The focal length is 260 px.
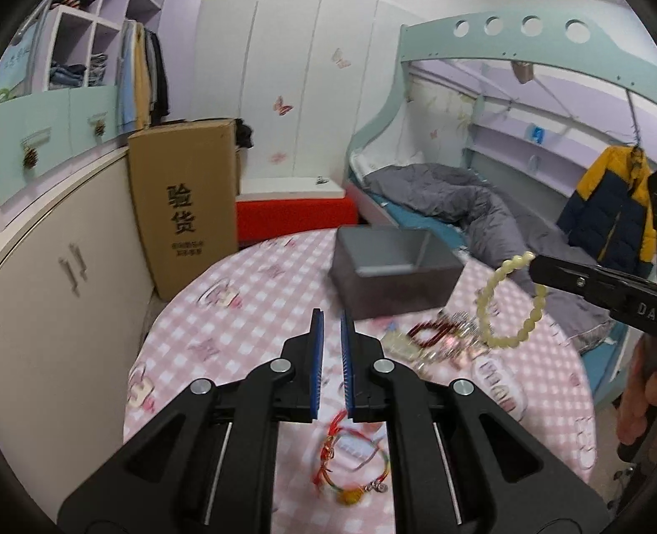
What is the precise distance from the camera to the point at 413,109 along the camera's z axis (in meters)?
1.613

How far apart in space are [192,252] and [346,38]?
1.606 m

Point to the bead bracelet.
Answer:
[508,305]

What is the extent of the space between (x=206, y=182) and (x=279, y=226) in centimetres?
63.5

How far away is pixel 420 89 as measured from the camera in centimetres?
151.6

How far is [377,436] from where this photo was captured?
17.5 cm

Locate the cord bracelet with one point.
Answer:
(353, 464)

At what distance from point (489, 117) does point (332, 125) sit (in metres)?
1.401

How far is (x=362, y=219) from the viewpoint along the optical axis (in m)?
1.690

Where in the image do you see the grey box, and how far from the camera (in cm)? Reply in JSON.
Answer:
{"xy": [393, 272], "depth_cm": 25.0}

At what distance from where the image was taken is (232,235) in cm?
107.6

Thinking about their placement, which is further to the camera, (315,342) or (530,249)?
(530,249)

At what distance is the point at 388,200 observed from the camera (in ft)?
4.612

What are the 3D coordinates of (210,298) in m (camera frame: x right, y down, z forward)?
(-0.138, 0.038, 0.278)

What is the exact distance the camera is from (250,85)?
4.054 ft

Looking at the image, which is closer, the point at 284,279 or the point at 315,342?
the point at 315,342

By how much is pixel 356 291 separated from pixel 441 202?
1190mm

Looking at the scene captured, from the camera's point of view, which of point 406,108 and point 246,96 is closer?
point 246,96

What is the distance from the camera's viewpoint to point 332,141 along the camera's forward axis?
163.0cm

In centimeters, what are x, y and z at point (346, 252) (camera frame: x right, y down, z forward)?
(1.9, -1.5, 27.3)
